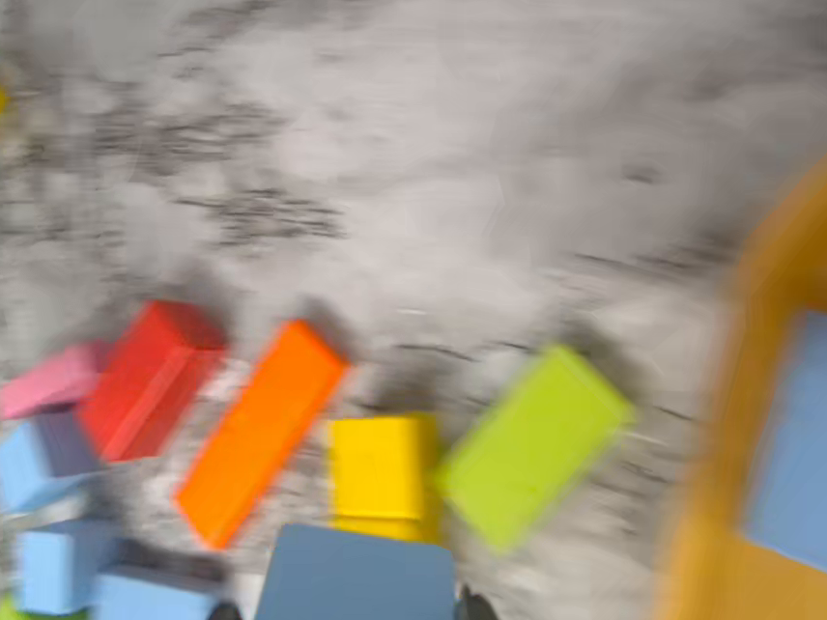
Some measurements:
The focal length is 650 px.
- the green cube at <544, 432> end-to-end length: 6 cm
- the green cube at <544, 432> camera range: 20 cm
